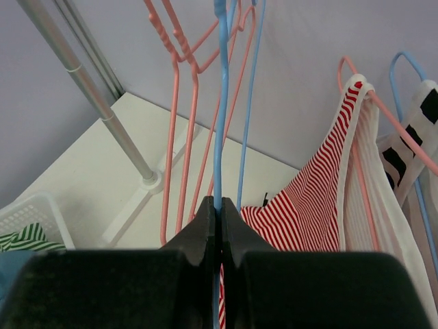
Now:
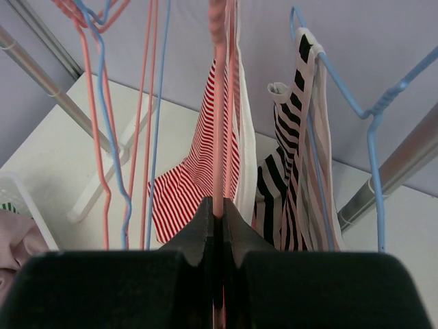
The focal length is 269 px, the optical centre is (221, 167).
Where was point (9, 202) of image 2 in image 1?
[37, 222]
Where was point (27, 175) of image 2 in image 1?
[59, 193]
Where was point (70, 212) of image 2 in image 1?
[100, 239]
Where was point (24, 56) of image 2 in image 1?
[86, 79]
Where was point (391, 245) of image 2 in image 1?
out of view
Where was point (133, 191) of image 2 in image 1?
[167, 223]
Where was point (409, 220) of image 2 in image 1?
out of view
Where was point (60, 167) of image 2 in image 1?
[93, 188]
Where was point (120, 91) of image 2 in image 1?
[161, 115]
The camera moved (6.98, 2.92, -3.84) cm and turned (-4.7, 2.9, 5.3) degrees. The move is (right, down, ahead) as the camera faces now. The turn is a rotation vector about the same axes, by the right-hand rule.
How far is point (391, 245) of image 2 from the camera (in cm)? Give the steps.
In image 1: out of view, so can't triangulate
Estimated depth ≈ 52.2 cm
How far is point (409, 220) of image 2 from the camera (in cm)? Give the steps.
In image 1: out of view, so can't triangulate
Estimated depth ≈ 53.8 cm
